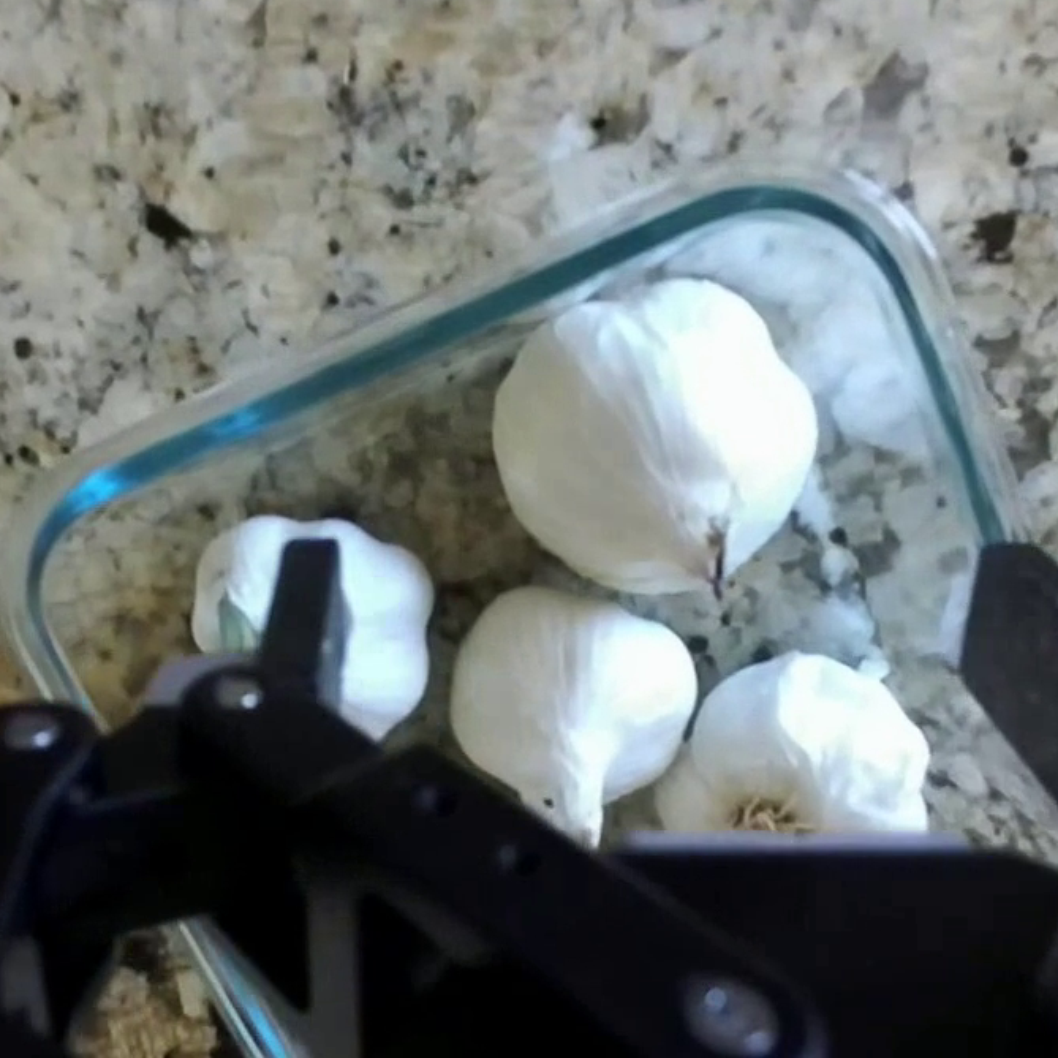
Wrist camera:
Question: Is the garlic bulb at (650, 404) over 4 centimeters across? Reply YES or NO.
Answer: YES.

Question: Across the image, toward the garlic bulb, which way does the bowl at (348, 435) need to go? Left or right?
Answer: right

